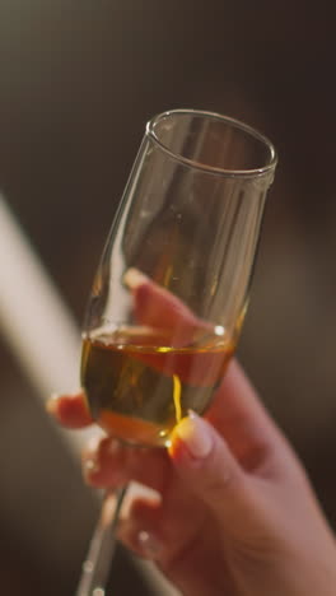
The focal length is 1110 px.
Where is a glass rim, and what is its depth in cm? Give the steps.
Pixel: (209, 167)
Edge pixels: (147, 124), (276, 162)
Size in pixels = √((276 − 147)² + (162 − 124)²) = 134 px
Actual size ≈ 5.1 cm
Depth = focal length × actual size ÷ size in pixels = 1110 × 5.1 ÷ 134 = 42.2 cm
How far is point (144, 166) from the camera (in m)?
0.418
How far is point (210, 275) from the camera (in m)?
0.418
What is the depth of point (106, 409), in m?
0.430
